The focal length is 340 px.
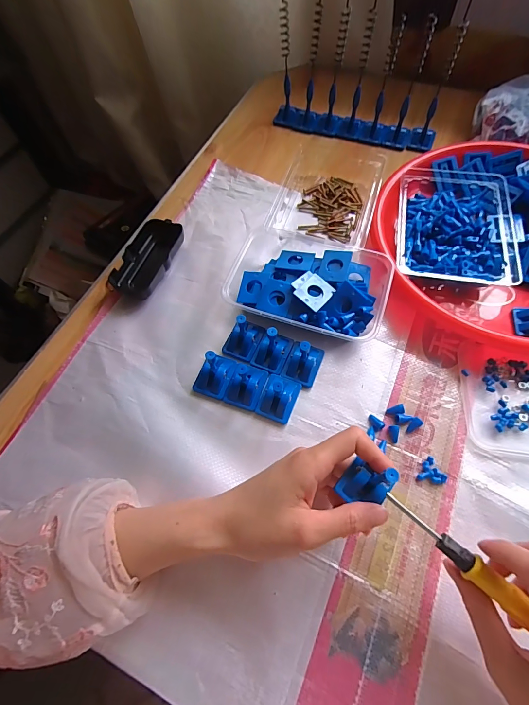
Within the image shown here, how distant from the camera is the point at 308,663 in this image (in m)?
0.25

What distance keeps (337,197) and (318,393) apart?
0.921ft

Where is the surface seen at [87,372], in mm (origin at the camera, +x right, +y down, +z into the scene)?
(-190, 22, 370)

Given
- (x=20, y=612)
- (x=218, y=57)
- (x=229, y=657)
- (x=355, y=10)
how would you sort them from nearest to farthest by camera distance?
1. (x=20, y=612)
2. (x=229, y=657)
3. (x=355, y=10)
4. (x=218, y=57)

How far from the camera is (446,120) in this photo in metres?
0.55

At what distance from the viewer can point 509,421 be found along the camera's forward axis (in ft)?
1.05

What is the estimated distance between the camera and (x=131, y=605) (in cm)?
24.5

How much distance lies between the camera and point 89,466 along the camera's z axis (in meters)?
0.32

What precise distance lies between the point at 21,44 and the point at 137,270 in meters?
0.84

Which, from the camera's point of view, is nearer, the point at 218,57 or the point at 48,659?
the point at 48,659

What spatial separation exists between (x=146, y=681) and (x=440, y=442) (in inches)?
12.02

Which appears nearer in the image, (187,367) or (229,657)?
(229,657)

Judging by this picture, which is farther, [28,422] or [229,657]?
[28,422]

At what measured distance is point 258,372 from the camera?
35.5 centimetres

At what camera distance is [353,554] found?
284 millimetres

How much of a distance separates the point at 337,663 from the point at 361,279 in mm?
337

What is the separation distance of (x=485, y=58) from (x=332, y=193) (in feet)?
1.27

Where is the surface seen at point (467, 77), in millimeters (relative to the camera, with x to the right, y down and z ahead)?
(343, -466, 583)

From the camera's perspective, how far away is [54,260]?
106.1 centimetres

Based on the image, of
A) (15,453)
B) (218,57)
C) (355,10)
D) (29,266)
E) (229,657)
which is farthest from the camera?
(29,266)

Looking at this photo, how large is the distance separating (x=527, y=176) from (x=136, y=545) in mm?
584

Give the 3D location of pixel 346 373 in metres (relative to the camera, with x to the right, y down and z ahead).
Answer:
(0.085, 0.022, 0.357)

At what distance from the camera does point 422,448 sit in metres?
0.32
